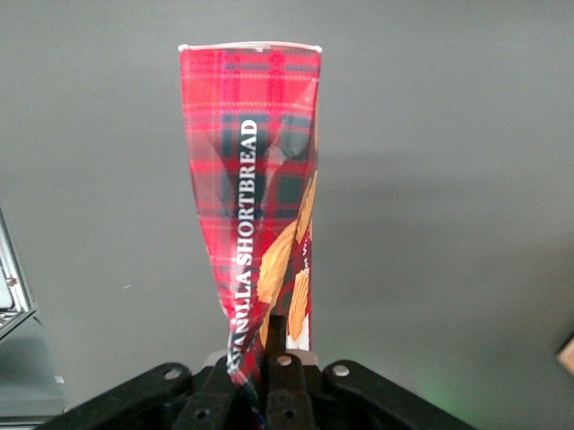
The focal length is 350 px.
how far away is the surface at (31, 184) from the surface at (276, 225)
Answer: 0.631 m
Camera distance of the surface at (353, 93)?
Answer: 0.511 m
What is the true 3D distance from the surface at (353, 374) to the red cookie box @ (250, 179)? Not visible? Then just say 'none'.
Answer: 0.067 m
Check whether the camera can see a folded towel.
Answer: no
